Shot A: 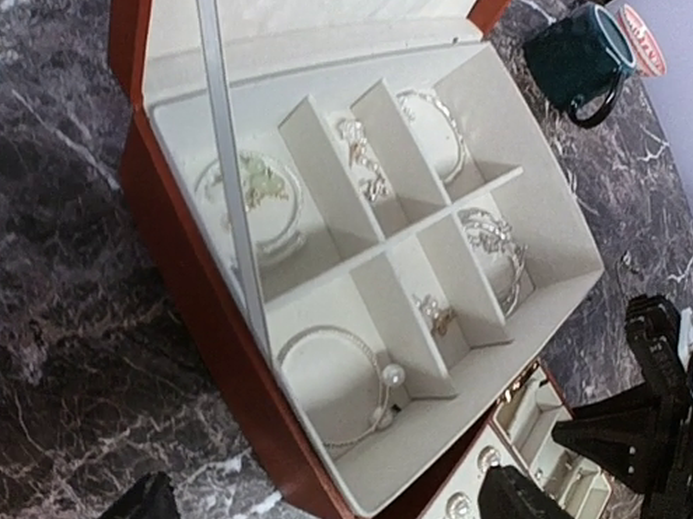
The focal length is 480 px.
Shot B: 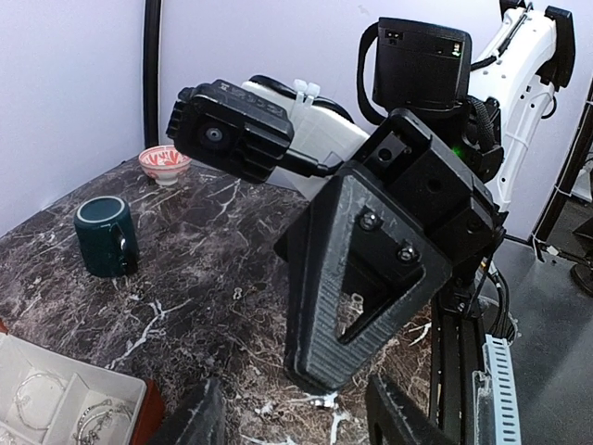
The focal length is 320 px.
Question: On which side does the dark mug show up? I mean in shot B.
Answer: left

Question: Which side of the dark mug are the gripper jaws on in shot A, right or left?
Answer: left

